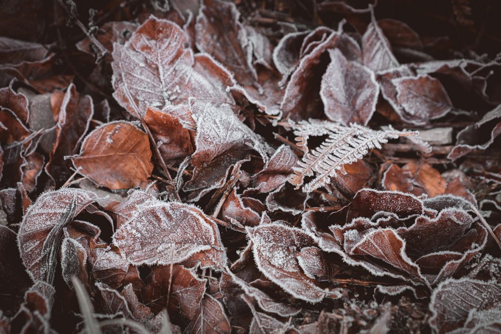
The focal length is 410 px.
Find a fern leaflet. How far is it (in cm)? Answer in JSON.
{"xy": [335, 149], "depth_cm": 24.3}
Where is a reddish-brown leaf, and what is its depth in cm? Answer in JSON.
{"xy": [170, 235], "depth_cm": 22.6}
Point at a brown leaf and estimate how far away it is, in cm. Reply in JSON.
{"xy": [161, 71], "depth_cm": 28.5}
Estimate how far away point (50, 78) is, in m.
0.320
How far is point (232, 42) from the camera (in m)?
0.323
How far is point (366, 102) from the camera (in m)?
0.294
